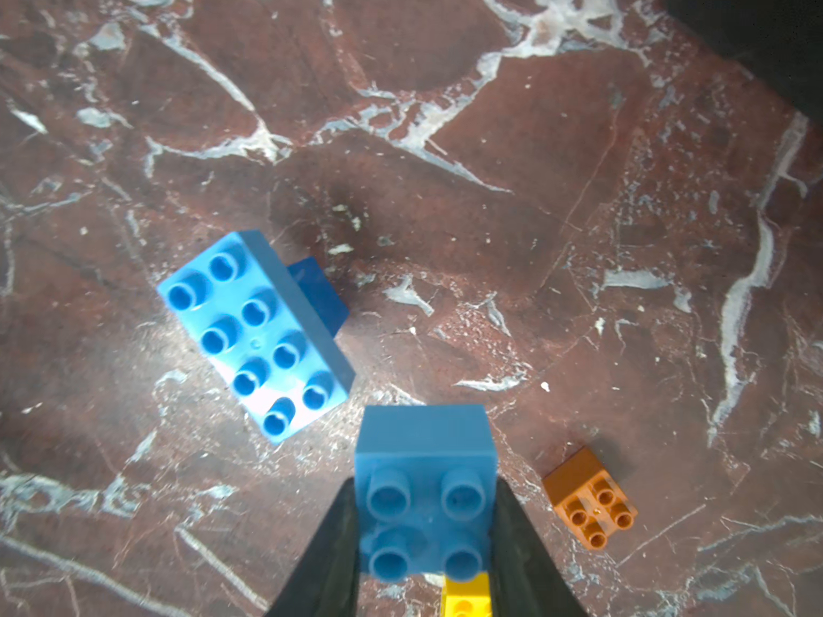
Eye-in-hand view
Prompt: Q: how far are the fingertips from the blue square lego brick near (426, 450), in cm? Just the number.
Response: 2.4

